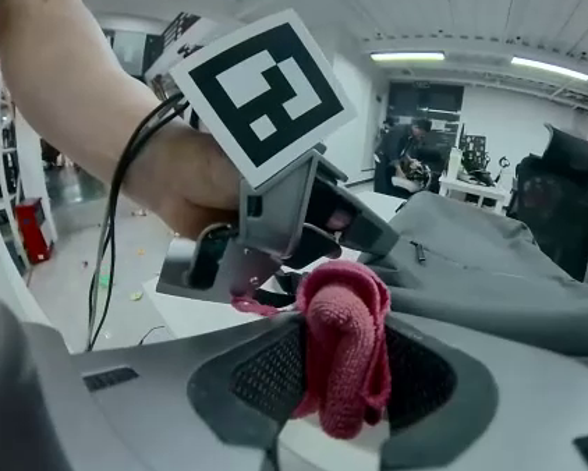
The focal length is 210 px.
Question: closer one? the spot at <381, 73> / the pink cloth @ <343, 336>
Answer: the pink cloth @ <343, 336>

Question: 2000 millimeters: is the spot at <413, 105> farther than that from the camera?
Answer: yes

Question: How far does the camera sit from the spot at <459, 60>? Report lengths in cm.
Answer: 223.9 centimeters

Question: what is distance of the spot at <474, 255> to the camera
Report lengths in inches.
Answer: 9.7 inches

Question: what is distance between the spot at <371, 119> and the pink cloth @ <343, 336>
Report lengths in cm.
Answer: 498.1 centimeters

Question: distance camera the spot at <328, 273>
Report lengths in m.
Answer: 0.088 meters

